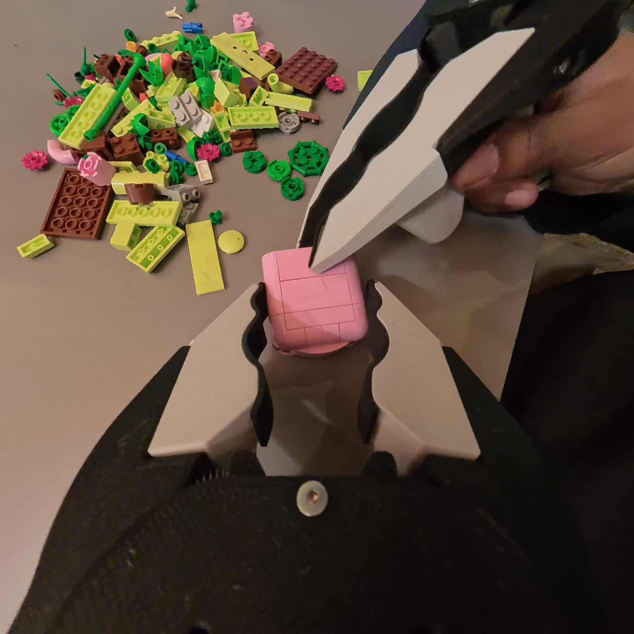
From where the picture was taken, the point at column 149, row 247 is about 15.9 cm away.
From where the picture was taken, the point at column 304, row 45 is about 21.9 cm away.
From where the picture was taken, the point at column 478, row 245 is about 17.8 cm away.
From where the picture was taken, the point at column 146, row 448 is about 6.2 cm away.
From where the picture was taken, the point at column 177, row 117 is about 17.6 cm away.
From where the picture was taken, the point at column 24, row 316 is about 15.0 cm away.
